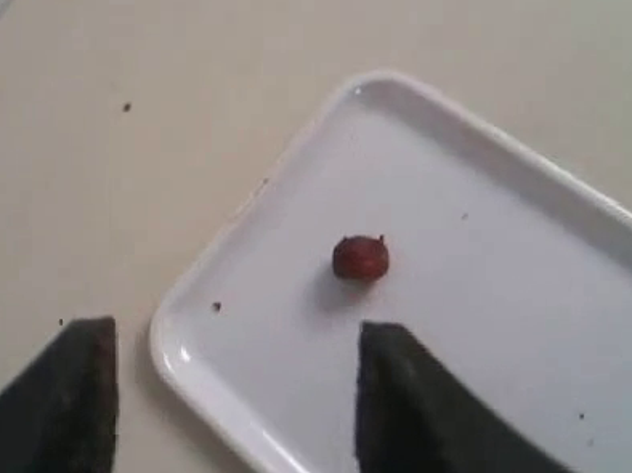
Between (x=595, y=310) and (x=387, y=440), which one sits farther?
(x=595, y=310)

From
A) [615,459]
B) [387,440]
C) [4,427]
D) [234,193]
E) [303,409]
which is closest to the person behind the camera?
[4,427]

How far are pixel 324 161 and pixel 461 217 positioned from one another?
0.233ft

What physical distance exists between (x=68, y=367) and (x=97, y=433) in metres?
0.012

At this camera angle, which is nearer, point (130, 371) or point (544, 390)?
point (544, 390)

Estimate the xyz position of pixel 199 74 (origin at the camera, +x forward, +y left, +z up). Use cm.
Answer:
(42.0, 6.3, 8.8)

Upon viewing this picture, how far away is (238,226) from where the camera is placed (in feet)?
1.279

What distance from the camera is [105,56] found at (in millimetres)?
432

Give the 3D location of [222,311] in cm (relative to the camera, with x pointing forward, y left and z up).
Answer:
(38.9, 4.6, -3.7)

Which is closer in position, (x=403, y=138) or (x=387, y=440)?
(x=387, y=440)

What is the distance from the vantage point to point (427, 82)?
0.398m

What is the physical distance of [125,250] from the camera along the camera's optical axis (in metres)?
0.405

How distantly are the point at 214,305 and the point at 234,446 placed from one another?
0.217 ft

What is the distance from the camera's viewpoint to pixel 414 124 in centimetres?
39.2

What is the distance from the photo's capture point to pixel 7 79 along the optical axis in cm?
44.0

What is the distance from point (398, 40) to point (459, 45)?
3.0cm

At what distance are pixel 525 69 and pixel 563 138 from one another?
0.039m

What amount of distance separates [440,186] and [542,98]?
64 mm

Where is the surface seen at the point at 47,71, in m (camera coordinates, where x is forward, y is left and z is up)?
(0.436, 0.154, 0.095)

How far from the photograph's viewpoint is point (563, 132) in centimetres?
38.2

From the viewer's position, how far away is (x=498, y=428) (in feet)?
0.300

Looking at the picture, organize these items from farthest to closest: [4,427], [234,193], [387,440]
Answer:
[234,193], [387,440], [4,427]

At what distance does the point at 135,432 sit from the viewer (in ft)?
1.263
